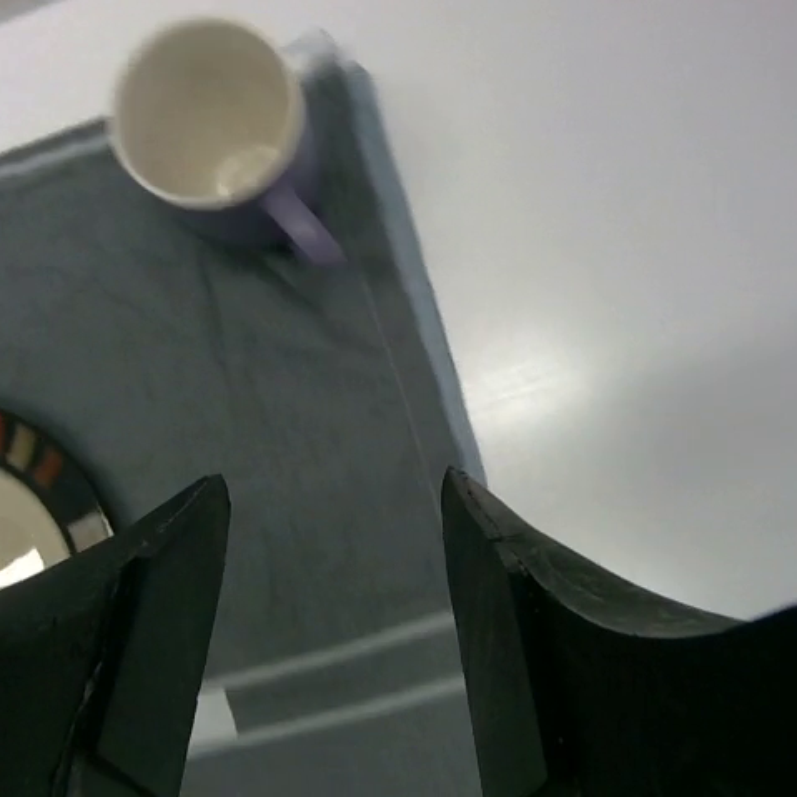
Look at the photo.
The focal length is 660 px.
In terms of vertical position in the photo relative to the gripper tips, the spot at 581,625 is further down.
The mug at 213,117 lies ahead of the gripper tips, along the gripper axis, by 21.8 cm.
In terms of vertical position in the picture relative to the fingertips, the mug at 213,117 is further up.
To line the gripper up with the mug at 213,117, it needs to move 6.1 cm to the left.
